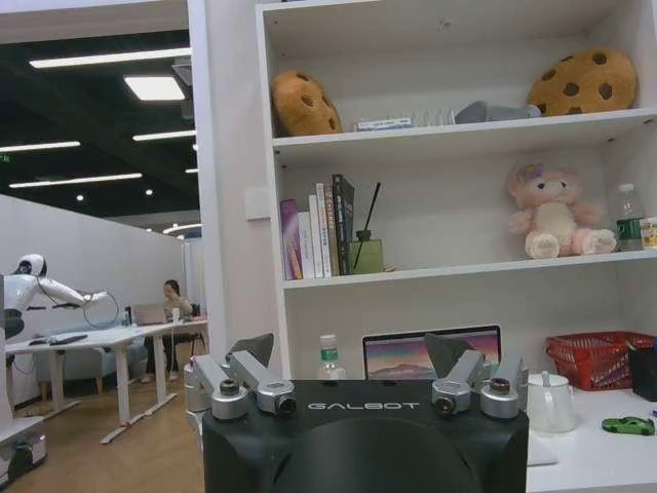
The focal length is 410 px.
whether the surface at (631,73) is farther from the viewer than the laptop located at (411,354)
Yes.
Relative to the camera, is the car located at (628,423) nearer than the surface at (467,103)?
Yes.
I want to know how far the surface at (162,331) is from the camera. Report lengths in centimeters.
397.5 centimeters.
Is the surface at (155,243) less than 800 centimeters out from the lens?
Yes.
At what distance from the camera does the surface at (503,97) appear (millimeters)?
1216 millimeters.
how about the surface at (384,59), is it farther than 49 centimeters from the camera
Yes.
